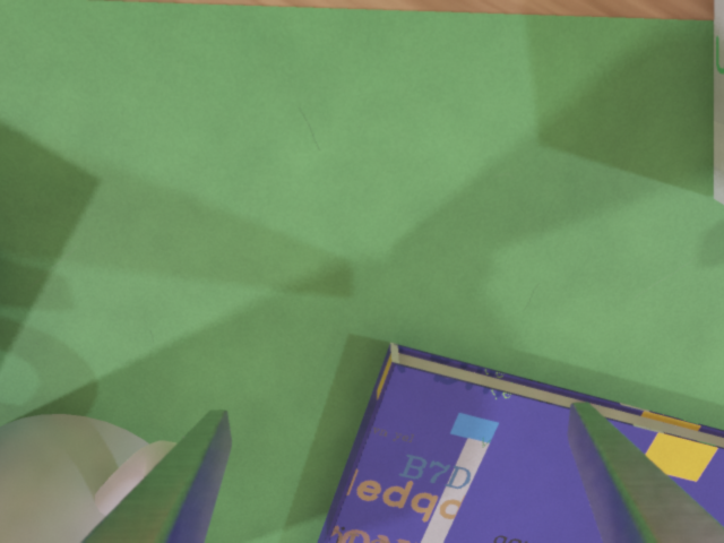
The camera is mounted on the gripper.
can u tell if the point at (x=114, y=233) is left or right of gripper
Left
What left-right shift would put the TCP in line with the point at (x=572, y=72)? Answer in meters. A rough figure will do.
Right 0.04 meters
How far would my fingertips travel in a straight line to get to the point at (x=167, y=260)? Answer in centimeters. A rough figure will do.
Roughly 7 centimeters
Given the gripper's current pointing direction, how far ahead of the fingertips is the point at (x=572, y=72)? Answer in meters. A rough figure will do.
Roughly 0.04 meters
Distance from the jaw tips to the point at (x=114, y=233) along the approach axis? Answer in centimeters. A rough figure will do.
Roughly 4 centimeters
